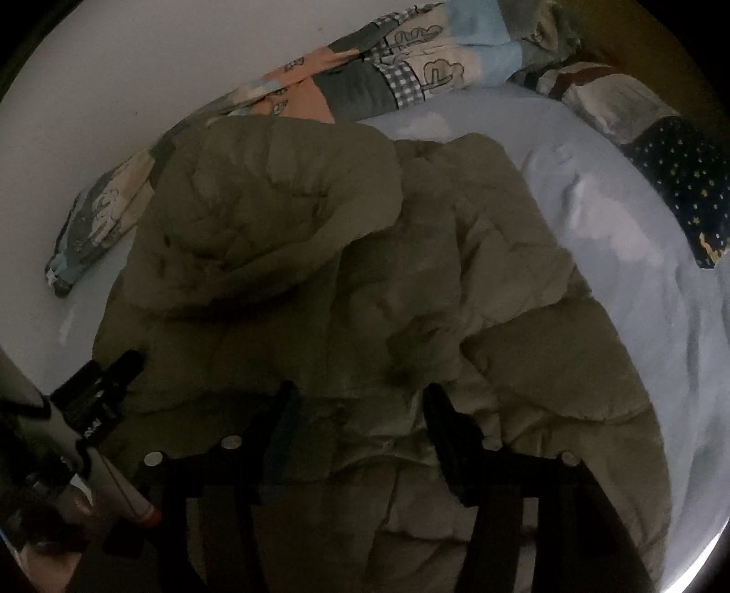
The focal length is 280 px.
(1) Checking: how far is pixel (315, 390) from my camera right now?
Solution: 5.9 inches
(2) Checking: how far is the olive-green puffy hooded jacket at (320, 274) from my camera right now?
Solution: 6.4 inches
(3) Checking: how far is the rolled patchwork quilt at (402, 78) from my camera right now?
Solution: 14.6 inches
